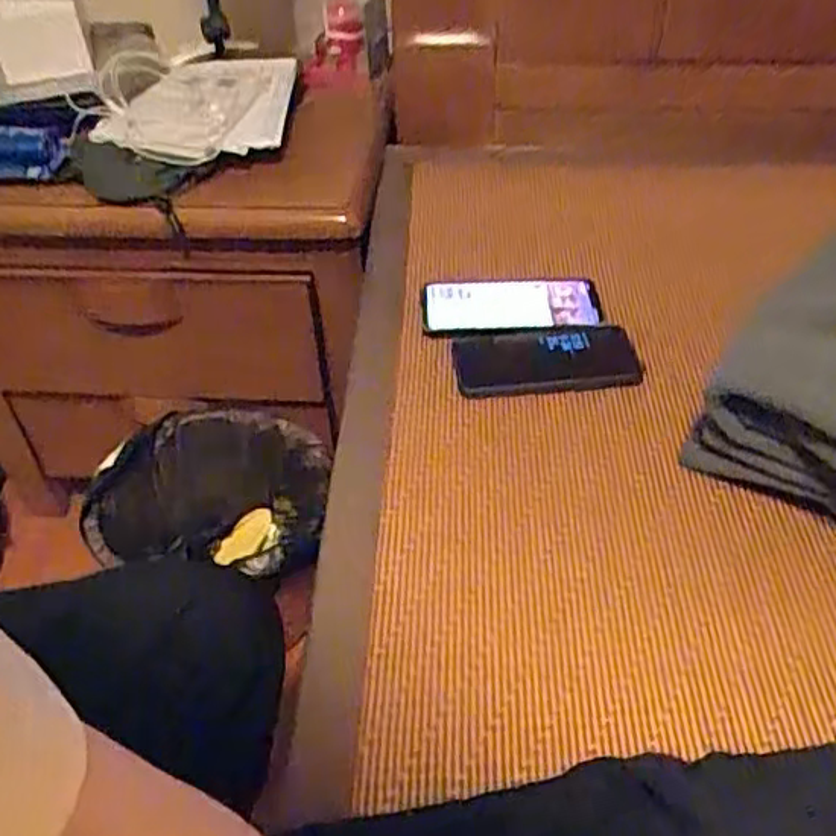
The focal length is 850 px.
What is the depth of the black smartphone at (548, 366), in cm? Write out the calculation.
Opposite edges: (453, 370), (638, 355)
Actual span across the view ≈ 16.1 cm
Apparent span = √((638 − 453)² + (370 − 355)²) = 186 px
Distance from the camera = focal length × actual span / apparent span = 850 × 16.1 / 186 = 73.6 cm
